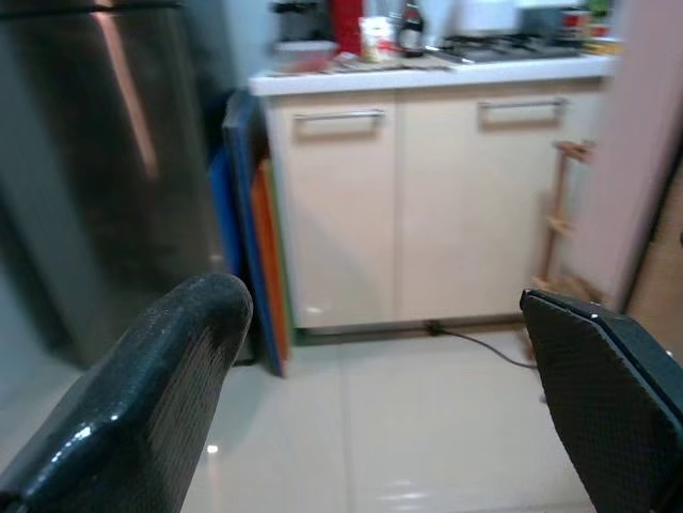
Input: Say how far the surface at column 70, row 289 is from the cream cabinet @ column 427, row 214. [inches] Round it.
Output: Roughly 35 inches
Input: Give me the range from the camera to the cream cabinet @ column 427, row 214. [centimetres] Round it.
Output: Roughly 106 centimetres
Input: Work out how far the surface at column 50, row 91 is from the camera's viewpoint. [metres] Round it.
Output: Roughly 0.87 metres
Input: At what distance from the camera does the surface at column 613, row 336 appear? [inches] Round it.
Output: Roughly 3 inches
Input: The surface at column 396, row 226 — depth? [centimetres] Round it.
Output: Roughly 107 centimetres
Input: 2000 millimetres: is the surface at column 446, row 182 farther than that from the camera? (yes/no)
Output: No
